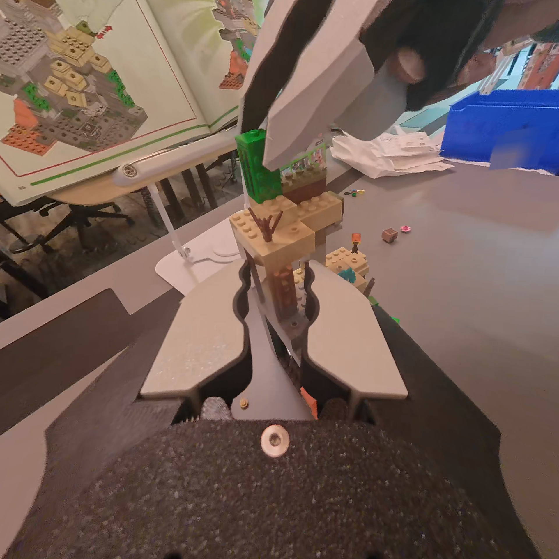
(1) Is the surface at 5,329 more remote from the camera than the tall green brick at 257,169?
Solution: yes
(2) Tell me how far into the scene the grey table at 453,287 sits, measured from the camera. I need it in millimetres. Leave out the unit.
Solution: 291
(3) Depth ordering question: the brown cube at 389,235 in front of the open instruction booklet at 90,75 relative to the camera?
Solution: no
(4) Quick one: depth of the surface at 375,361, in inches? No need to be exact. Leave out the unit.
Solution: 3
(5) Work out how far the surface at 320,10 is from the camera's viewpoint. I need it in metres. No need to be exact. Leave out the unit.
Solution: 0.10
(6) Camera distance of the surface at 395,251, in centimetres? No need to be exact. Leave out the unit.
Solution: 35
